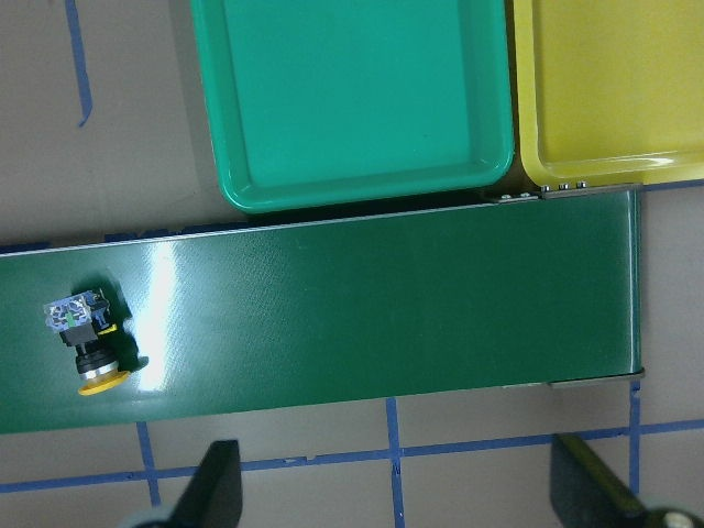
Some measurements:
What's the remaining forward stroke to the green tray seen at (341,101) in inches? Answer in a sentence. Projected onto the approach axis, the distance from the fingertips to the green tray seen at (341,101) comes to 12.2 in.
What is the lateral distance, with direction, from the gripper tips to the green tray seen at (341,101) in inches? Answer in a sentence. Taken left-right from the claw, the green tray seen at (341,101) is located 0.9 in to the left.
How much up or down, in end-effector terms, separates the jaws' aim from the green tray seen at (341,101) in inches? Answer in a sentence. The vertical component of the green tray seen at (341,101)'s offset from the gripper axis, in the wrist image, is 6.6 in up.
